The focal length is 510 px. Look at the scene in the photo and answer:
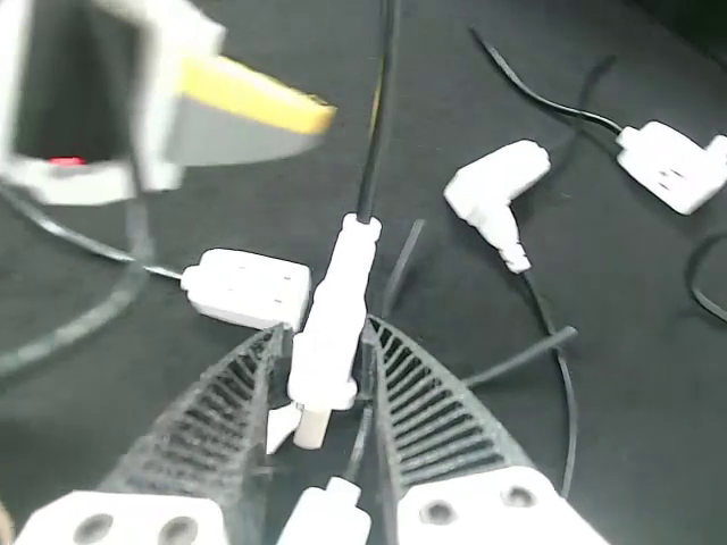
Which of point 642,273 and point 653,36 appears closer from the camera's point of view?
point 642,273

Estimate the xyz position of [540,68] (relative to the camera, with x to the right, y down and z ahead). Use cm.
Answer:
(12.4, -13.4, 35.2)

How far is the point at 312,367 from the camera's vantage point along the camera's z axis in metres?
0.12

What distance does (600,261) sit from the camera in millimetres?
287

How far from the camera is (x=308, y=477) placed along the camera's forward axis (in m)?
0.22

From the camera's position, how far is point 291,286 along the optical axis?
0.24 metres

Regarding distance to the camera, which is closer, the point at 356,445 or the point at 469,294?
the point at 356,445

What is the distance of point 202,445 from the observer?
0.291ft

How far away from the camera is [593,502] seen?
0.752ft

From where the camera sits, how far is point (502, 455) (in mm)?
87

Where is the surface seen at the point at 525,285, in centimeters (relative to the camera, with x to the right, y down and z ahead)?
(9.0, 1.1, 27.5)

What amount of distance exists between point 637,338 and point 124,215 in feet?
0.90

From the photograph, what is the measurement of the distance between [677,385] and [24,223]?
1.105ft

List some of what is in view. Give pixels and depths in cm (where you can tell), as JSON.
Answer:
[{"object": "white two-prong plug", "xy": [333, 308]}, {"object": "white rectangular outlet socket", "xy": [245, 286], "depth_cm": 23.3}]

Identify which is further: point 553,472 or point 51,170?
point 553,472

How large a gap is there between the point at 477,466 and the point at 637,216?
0.888 ft

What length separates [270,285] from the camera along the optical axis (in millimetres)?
235

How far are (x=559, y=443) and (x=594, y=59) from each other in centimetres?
26.8
